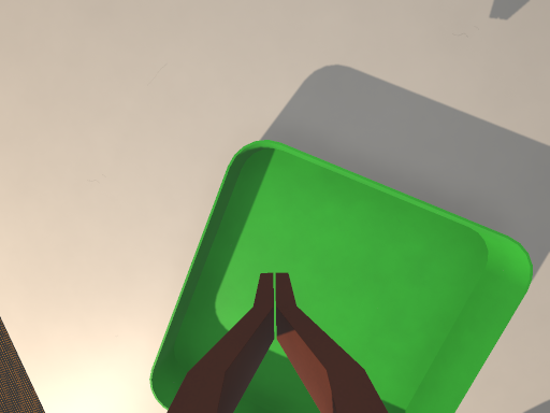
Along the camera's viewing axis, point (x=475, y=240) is 246 mm out.
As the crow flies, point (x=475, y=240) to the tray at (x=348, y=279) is 127 mm.
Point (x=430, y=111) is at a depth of 239 mm.
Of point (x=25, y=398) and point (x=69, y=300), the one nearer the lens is point (x=69, y=300).
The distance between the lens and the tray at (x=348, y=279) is 261 mm.
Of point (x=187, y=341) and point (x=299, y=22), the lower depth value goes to point (x=299, y=22).
